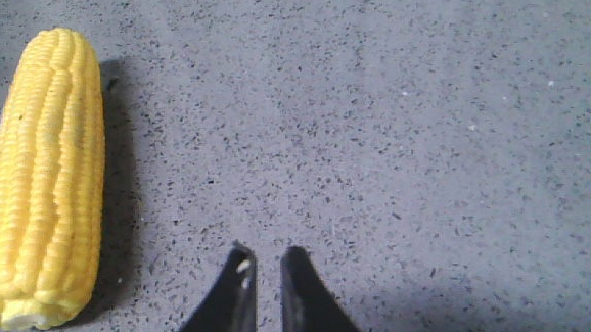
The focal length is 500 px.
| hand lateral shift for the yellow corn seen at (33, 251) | 85 millimeters left. |
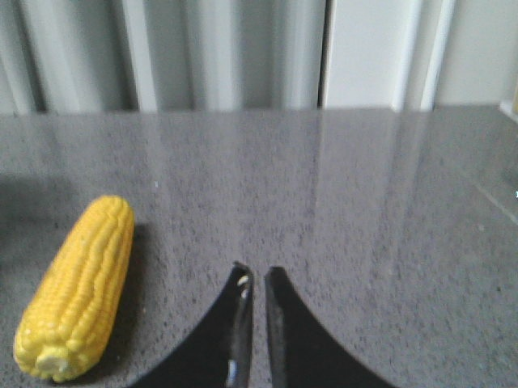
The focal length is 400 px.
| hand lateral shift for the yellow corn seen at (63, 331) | 105 millimeters left. |
